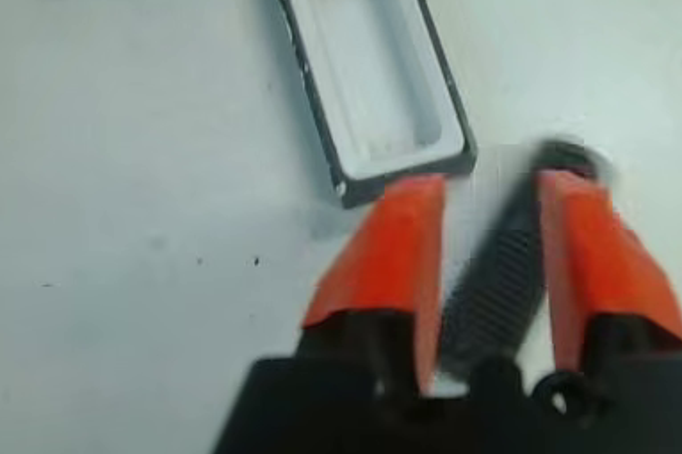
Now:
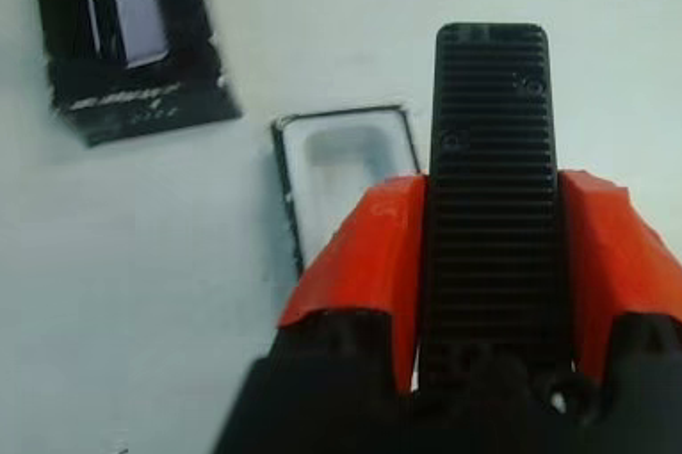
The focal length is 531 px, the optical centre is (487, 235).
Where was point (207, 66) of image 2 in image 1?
out of view
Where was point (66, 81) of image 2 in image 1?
out of view
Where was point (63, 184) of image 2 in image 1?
[68, 8]
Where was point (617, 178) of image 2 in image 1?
out of view
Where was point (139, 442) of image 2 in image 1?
[169, 235]
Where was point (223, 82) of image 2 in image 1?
out of view
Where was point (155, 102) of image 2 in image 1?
out of view
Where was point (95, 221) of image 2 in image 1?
[103, 40]
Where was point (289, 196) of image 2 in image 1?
out of view
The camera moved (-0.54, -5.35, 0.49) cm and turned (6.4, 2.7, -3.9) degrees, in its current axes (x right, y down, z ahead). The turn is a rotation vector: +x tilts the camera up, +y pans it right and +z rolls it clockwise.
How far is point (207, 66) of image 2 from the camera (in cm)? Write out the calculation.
In image 1: out of view, so can't triangulate
Depth ~ 18.6 cm
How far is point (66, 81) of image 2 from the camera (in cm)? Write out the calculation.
In image 1: out of view, so can't triangulate
Depth ~ 17.4 cm
